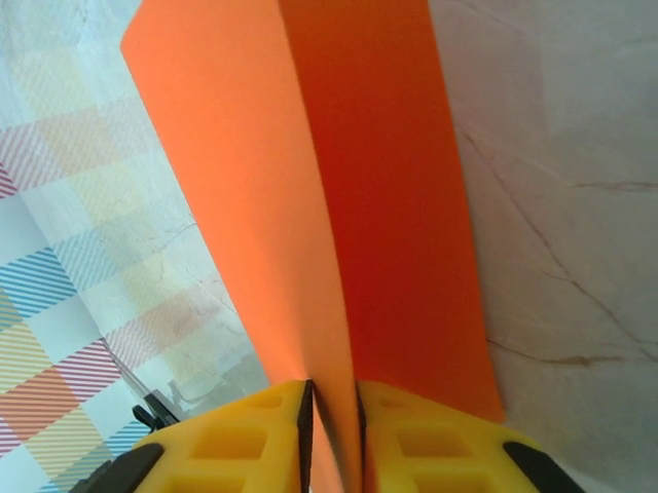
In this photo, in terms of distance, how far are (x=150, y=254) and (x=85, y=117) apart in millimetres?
74

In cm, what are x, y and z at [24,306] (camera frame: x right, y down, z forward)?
(-45.3, 8.9, 60.4)

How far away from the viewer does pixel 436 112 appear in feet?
0.20

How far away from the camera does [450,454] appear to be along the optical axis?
2.61 inches

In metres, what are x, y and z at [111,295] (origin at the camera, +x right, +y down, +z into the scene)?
(-0.201, 0.045, 0.380)

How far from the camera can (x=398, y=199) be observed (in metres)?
0.07

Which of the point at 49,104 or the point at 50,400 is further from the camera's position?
the point at 50,400

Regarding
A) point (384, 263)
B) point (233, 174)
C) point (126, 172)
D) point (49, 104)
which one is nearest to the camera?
point (384, 263)

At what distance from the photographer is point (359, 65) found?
0.06 meters

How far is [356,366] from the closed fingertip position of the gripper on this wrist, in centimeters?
1.4

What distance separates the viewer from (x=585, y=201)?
5.5 cm

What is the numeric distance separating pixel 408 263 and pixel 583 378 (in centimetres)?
3.5

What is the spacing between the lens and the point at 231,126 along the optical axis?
0.09m

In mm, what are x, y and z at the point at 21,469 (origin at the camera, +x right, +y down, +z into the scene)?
(-470, 345, 622)

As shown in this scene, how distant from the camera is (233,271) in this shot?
0.448ft

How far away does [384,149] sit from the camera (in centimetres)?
6.5

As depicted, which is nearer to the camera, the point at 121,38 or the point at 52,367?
the point at 121,38

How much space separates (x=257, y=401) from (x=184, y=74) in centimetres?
7.9

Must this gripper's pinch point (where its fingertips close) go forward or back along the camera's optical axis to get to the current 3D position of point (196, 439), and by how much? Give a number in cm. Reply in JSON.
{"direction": "back", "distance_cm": 2.8}

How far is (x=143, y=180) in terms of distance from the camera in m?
0.17

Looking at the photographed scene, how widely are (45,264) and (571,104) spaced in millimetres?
733

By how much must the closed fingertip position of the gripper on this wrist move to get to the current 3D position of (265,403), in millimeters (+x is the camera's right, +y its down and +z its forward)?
(-13, -5, -15)

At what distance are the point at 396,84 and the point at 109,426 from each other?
2.723ft

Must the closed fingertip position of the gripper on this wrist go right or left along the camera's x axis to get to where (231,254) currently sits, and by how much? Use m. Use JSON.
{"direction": "left", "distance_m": 0.031}

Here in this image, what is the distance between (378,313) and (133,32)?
0.11 m

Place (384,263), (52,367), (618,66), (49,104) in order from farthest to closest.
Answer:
(52,367) > (49,104) > (384,263) > (618,66)

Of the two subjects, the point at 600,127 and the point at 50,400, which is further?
the point at 50,400
